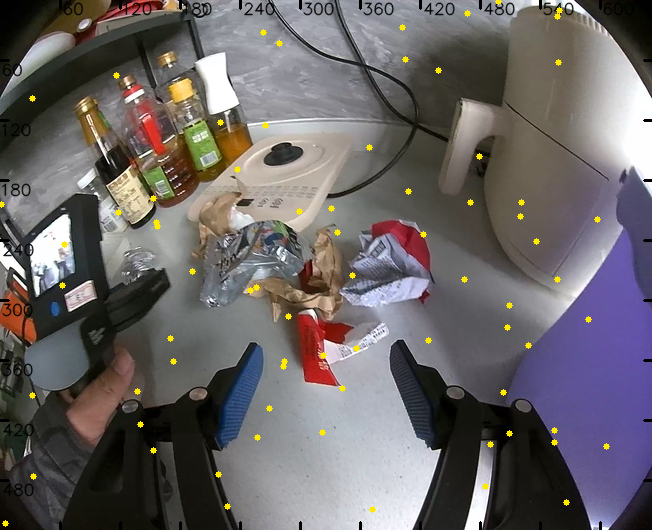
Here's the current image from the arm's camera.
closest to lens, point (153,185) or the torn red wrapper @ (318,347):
the torn red wrapper @ (318,347)
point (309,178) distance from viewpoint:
10.8 inches
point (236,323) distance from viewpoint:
8.1 inches
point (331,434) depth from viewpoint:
5.7 inches
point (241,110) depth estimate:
12.8 inches
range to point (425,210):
10.2 inches
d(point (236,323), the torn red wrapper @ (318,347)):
3.5 inches
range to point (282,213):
9.4 inches
